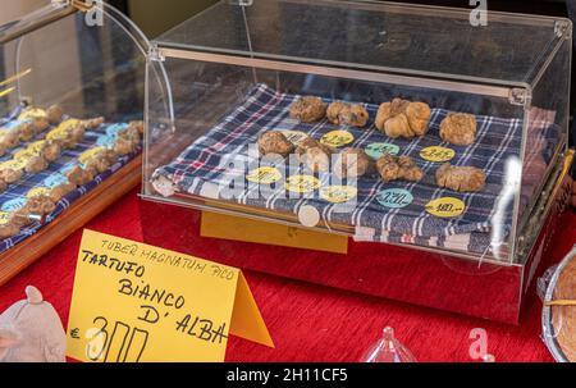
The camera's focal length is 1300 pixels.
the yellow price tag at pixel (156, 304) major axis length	0.22 m
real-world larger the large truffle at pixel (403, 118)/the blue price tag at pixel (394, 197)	the large truffle
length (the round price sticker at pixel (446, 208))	0.05 m
